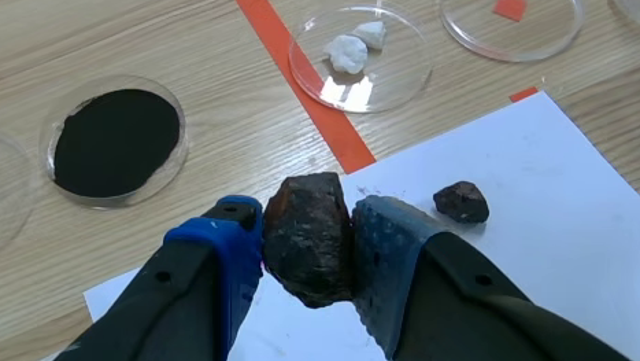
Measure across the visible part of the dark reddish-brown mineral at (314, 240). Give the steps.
True size ≈ 2.2 cm
Endpoints: (265, 240), (352, 240)
Size in pixels = 352 - 265 = 87 px
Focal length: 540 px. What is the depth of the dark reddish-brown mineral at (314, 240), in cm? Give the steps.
Distance = focal length · true size / size in pixels = 540 · 2.2 / 87 = 13.7 cm
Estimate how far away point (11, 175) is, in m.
0.32
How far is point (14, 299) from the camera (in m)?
0.29
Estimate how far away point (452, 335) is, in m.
0.10
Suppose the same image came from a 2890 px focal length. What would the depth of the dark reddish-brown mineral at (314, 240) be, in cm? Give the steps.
Distance = focal length · true size / size in pixels = 2890 · 2.2 / 87 = 73.1 cm
